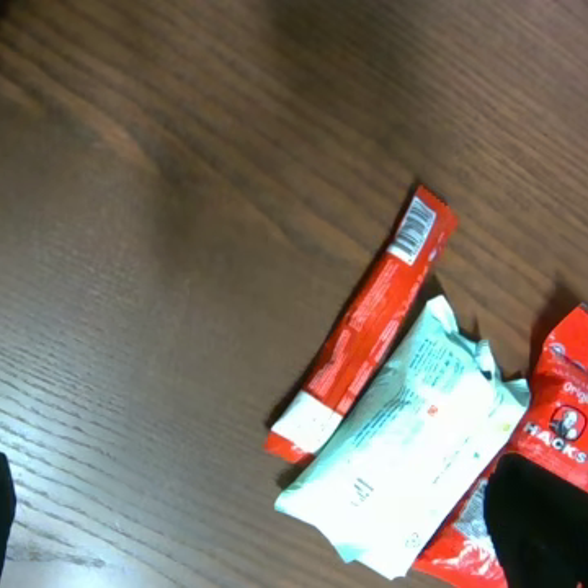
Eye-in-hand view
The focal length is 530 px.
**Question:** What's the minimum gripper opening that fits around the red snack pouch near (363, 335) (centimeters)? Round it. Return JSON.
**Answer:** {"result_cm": 3}

